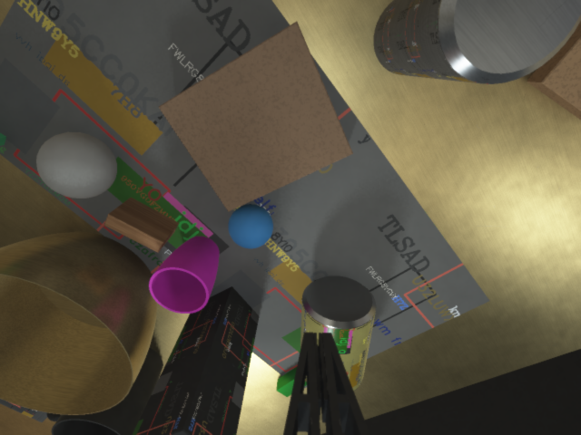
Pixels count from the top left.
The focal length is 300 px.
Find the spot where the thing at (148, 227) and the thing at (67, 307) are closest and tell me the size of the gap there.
Roughly 32 millimetres
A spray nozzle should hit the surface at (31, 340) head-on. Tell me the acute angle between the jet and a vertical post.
Roughly 75 degrees
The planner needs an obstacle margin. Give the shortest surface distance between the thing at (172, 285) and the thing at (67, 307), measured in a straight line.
Roughly 24 millimetres
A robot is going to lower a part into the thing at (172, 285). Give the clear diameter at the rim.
Roughly 49 millimetres
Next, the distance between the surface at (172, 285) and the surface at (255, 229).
Roughly 109 millimetres
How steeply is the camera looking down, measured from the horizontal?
Roughly 62 degrees
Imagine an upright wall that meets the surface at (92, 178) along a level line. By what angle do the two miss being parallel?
Roughly 38 degrees
